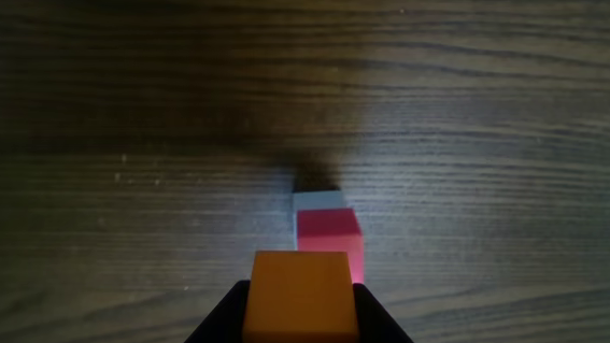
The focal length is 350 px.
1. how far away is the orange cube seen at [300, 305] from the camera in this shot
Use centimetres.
8.0cm
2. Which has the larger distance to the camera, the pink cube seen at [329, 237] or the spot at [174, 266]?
the spot at [174, 266]
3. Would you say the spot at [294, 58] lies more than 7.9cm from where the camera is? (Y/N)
Y
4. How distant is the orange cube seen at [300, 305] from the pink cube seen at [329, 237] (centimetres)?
5.3cm
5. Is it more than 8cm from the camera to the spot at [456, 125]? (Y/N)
Y
